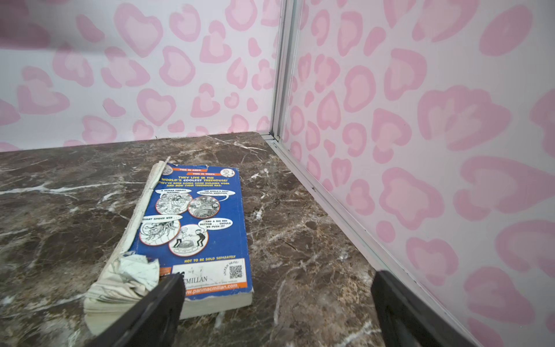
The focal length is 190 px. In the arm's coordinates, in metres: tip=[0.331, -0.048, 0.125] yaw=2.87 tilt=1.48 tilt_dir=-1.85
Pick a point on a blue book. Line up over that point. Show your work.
Blue book: pixel (198, 222)
Spot straight below the gripper: below the picture
Offset right in the picture ≈ -0.084 m
Offset up in the picture ≈ 0.109 m
Picture right, in the arm's axes = (cos(yaw), sin(yaw)) = (cos(2.87), sin(2.87)) = (-0.963, 0.268)
Picture up, in the arm's axes = (-sin(yaw), cos(yaw)) = (-0.268, -0.963)
Move = offset right × picture right + offset up × picture up = -0.084 × (-0.963, 0.268) + 0.109 × (-0.268, -0.963) = (0.052, -0.127) m
Target = tip + move = (0.331, -0.048) + (0.052, -0.127) = (0.383, -0.175) m
Length of the move = √(0.052² + (-0.127)²) = 0.137 m
Lined up already (within 0.02 m)? 0.137 ≥ 0.02, so no
